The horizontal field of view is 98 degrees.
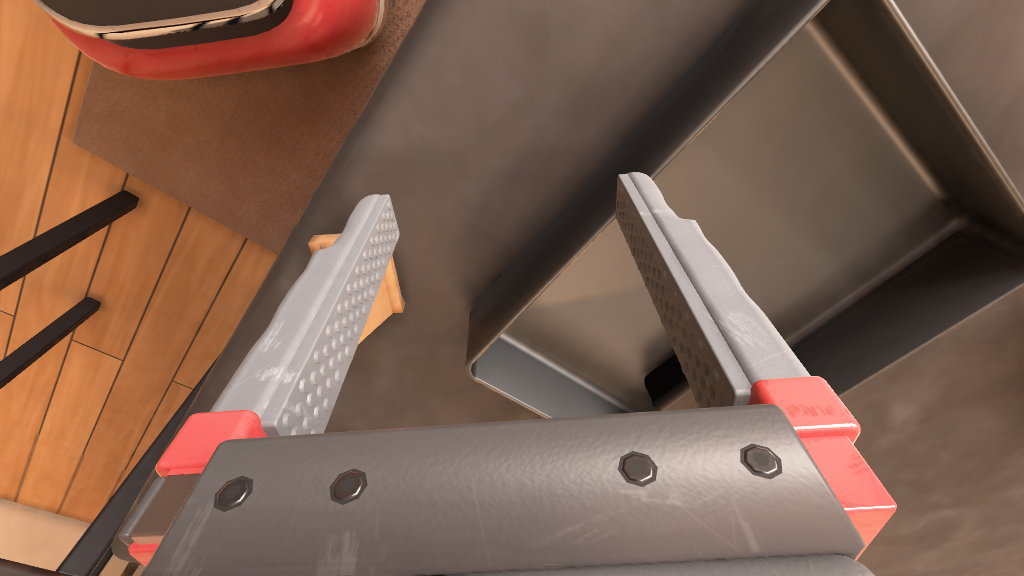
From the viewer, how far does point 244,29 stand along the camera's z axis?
609 mm

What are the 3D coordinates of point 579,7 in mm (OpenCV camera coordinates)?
(28, -116, 187)

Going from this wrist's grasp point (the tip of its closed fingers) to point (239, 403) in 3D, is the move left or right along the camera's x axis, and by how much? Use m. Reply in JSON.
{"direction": "left", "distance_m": 0.048}

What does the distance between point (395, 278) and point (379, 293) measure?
0.012 meters

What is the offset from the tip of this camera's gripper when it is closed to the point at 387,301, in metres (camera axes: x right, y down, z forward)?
(-0.067, 0.038, 0.087)

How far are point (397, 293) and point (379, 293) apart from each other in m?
0.010

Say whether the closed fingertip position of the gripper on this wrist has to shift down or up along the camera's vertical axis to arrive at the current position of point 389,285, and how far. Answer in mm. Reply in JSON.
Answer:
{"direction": "down", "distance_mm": 29}

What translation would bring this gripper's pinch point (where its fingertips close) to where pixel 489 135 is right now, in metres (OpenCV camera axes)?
(-0.008, -0.042, 0.049)

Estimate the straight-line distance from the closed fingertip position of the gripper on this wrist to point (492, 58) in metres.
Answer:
0.076

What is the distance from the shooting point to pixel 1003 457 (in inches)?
14.48

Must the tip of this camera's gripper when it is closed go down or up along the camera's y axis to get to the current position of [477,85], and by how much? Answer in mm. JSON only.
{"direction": "up", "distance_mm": 60}

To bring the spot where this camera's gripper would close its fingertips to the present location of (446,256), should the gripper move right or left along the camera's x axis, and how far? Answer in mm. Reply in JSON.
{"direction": "left", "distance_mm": 34}

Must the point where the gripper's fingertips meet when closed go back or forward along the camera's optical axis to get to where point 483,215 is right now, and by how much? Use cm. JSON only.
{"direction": "forward", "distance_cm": 7.1}

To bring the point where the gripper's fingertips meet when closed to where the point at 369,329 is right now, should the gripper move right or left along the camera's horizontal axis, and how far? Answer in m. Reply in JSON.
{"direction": "left", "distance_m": 0.074}

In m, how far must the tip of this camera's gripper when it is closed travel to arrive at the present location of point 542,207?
0.073

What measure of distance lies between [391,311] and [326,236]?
5.4 cm

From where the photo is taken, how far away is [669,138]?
7.01 inches

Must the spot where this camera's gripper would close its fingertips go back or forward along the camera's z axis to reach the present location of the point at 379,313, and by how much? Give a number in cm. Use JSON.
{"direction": "forward", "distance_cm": 8.3}

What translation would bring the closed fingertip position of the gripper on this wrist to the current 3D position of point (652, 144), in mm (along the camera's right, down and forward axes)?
(61, -29, 22)

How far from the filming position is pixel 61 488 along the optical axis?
5.221 feet
